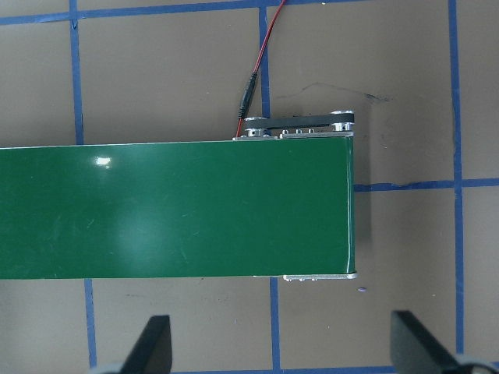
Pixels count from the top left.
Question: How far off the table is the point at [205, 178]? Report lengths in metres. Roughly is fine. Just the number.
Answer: 0.07

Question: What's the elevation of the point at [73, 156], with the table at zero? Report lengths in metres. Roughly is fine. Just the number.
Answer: 0.07

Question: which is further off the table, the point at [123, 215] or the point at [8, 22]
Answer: point at [123, 215]

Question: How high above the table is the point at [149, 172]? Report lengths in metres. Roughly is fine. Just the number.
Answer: 0.07

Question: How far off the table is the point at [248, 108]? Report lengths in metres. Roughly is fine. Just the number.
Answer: 0.00

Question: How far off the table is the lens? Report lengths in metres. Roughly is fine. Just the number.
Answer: 0.46

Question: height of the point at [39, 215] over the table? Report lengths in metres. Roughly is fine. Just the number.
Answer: 0.07

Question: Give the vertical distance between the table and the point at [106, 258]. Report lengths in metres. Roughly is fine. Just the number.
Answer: 0.07

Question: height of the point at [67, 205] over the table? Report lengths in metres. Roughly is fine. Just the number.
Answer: 0.07

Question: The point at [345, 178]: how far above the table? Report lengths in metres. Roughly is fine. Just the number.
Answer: 0.07

